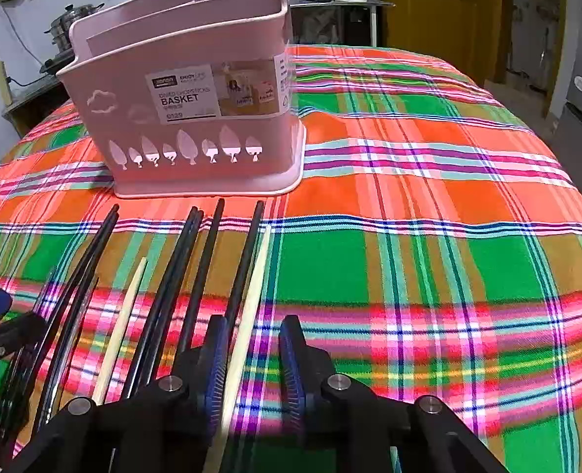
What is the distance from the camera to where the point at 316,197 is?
0.608ft

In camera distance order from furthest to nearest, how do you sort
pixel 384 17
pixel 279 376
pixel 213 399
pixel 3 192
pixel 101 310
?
1. pixel 384 17
2. pixel 3 192
3. pixel 101 310
4. pixel 279 376
5. pixel 213 399

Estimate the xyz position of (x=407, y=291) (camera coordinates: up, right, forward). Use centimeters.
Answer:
(-2.6, 5.7, 13.8)

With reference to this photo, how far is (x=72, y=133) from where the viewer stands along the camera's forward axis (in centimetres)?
29.1

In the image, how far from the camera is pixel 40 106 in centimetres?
100.7

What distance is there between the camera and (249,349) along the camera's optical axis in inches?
4.94

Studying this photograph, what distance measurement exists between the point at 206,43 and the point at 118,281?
13.8 centimetres

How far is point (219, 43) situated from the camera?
12.1 cm

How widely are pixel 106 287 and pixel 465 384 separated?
0.19 metres

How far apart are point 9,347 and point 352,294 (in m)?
0.18

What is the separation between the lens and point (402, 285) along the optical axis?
0.460 feet

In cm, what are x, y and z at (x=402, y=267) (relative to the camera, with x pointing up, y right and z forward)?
(-1.5, 5.8, 14.7)

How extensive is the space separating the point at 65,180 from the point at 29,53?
5.448ft

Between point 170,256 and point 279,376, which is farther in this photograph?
point 170,256

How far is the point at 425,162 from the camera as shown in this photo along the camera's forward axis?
0.20 m

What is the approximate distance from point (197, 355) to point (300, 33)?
1.66 m

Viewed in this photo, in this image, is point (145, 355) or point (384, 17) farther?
point (384, 17)

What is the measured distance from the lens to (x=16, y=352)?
0.385 ft

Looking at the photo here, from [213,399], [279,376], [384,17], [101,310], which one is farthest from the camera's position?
[384,17]

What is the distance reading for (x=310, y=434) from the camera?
64mm

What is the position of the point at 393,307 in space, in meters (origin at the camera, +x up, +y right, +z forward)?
(-0.032, 0.049, 0.134)

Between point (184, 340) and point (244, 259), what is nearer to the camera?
point (184, 340)

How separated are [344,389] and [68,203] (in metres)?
0.25
